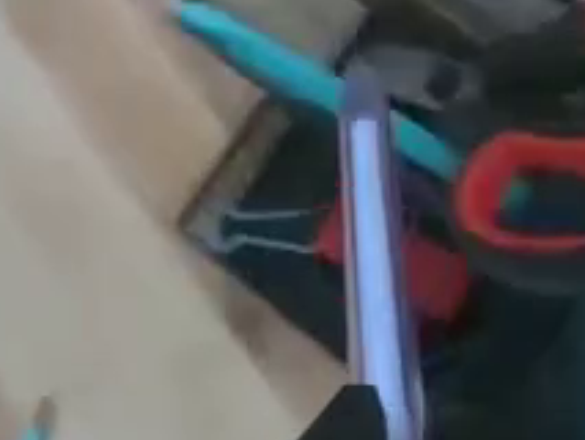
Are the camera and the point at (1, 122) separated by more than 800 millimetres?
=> no
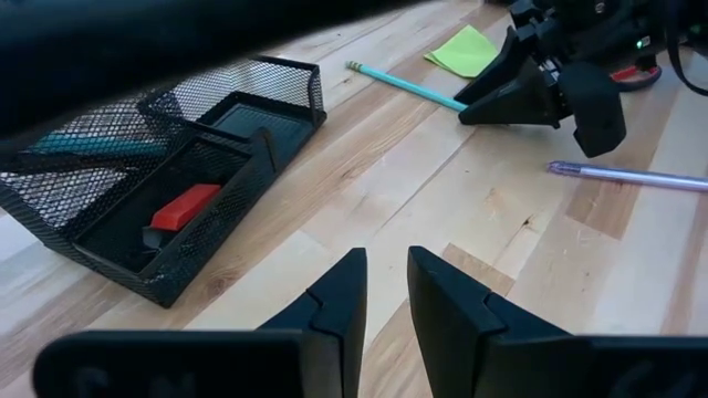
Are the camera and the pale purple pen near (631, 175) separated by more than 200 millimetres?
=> yes
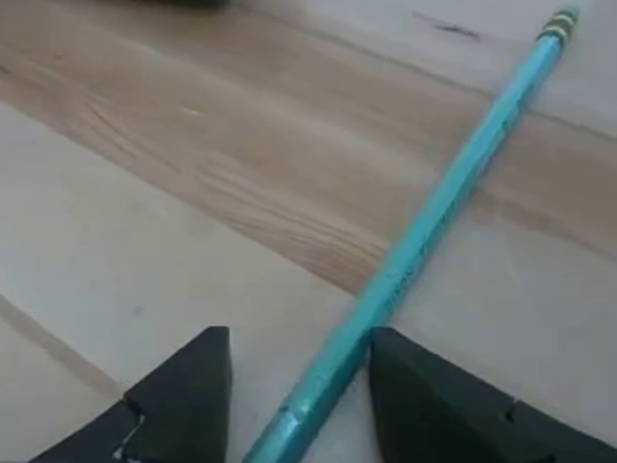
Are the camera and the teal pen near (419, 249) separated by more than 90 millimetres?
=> yes
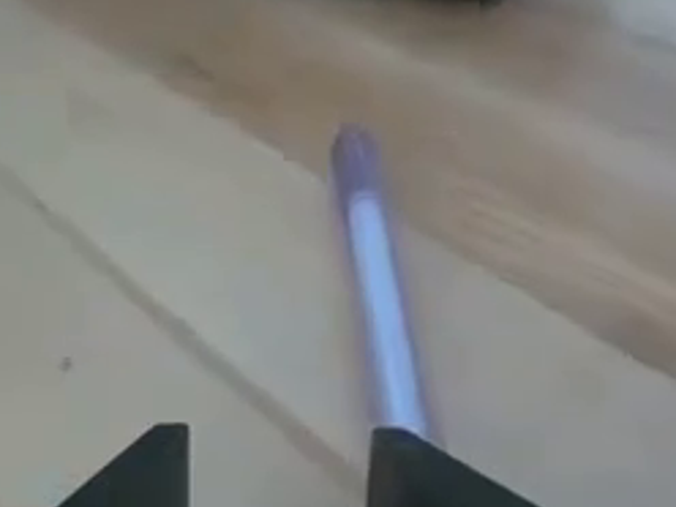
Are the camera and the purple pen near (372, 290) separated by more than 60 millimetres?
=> yes
